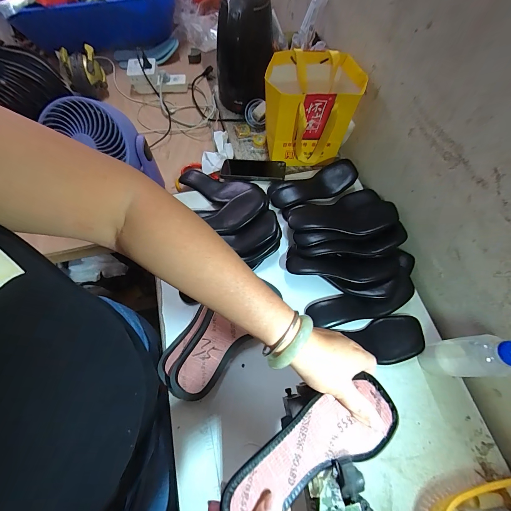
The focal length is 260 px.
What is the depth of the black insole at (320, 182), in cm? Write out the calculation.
Edge pixels: (271, 202), (357, 171)
True size across the line of sight ~ 21.9 cm
Size in pixels = sqrt((357 - 271)**2 + (202 - 171)**2) = 91 px
Distance = focal length * true size / size in pixels = 260 * 21.9 / 91 = 62.6 cm
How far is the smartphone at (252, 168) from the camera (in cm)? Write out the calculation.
Edge pixels: (220, 169), (285, 172)
True size across the line of sight ~ 16.5 cm
Size in pixels = sqrt((285 - 220)**2 + (172 - 169)**2) = 65 px
Distance = focal length * true size / size in pixels = 260 * 16.5 / 65 = 66.0 cm
